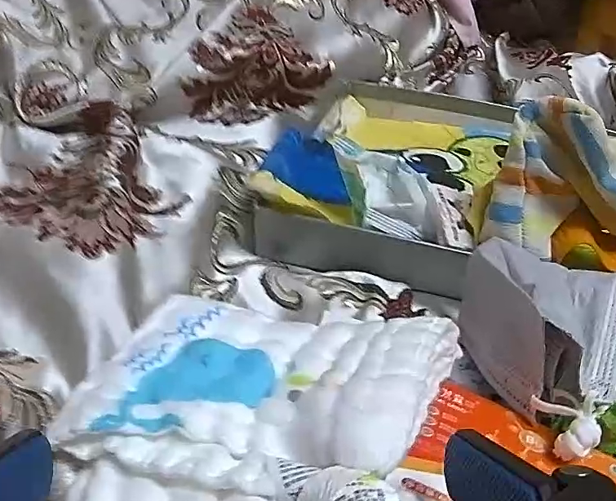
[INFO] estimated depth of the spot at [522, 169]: 317 millimeters.
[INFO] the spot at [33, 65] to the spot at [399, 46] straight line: 411 millimeters.
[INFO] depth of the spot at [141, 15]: 560 millimeters.
